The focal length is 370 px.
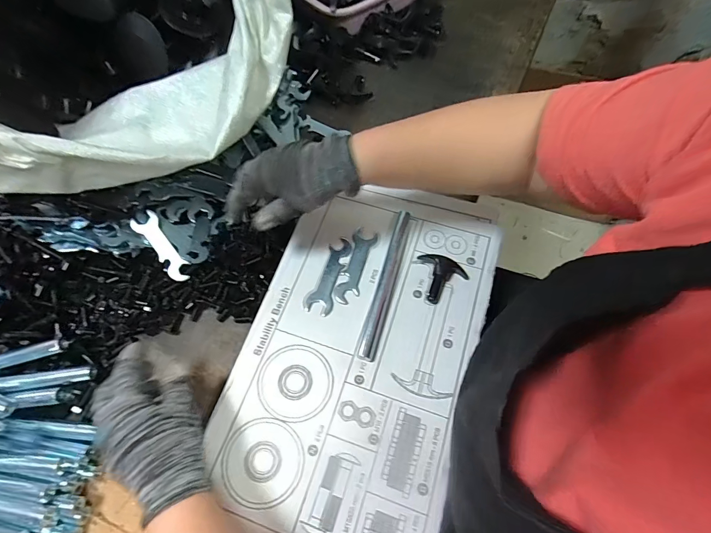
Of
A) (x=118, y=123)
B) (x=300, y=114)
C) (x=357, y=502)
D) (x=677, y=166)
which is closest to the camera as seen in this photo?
(x=677, y=166)

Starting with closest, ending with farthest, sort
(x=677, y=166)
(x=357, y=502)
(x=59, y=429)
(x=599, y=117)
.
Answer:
(x=677, y=166) → (x=599, y=117) → (x=357, y=502) → (x=59, y=429)

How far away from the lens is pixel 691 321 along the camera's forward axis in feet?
0.592

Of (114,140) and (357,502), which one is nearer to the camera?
(357,502)

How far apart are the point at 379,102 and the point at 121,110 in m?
0.345

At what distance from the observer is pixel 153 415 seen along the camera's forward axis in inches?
11.19

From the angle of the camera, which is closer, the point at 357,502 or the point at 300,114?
the point at 357,502

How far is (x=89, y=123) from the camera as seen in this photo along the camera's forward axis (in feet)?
1.414

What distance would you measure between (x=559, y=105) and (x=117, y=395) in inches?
16.59

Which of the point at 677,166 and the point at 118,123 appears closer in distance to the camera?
the point at 677,166

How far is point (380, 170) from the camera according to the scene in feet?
1.108

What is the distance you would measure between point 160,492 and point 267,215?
0.234m

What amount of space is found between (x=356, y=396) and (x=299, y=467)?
8.0 centimetres

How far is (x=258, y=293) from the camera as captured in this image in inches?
16.51

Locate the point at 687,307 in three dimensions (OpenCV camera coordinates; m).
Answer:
(0.166, 0.020, 0.185)

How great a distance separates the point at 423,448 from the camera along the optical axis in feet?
1.114

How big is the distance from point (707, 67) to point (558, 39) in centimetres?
115.9

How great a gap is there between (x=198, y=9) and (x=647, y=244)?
0.499m

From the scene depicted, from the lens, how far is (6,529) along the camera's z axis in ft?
1.059

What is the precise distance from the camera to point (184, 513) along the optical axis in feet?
0.833

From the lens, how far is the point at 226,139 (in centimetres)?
39.0

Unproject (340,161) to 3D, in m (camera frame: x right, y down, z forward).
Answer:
(-0.013, -0.091, 0.321)

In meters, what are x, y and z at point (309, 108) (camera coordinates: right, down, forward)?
(-0.071, -0.241, 0.566)
